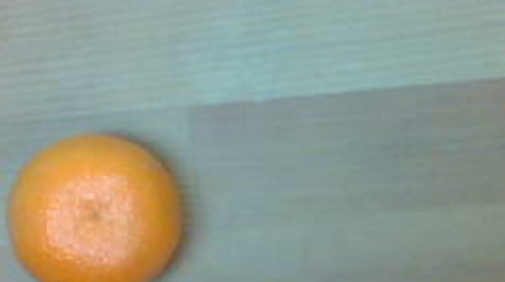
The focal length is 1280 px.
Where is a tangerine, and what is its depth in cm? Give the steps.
Position in the image: (96, 217)
Opposite edges: (7, 217), (183, 217)
Apparent size = 183 − 7 = 176 px
Actual size ≈ 5.5 cm
Distance = focal length × actual size ÷ apparent size = 1280 × 5.5 ÷ 176 = 40.0 cm
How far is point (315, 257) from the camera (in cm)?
43.6
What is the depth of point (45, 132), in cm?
44.3
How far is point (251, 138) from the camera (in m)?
0.439
